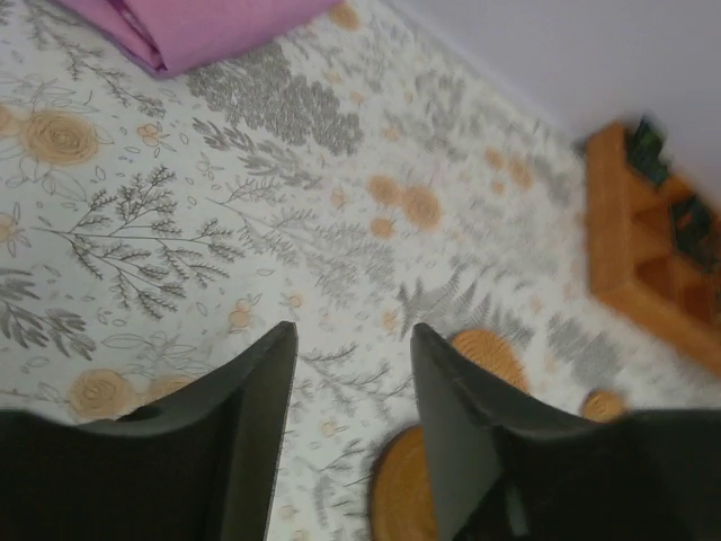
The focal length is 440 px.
Query: How far does the point at (332,160) lie from the point of view of this shot? Answer in a sentence.
Result: The estimated depth of the point at (332,160) from the camera is 37.0 cm.
Query: quick q: the point at (337,121) farther from cam than the point at (26,166)?
Result: Yes
Query: Depth to the point at (162,316), please. Answer in a sentence.
Result: The z-distance from the camera to the point at (162,316) is 26.2 cm.
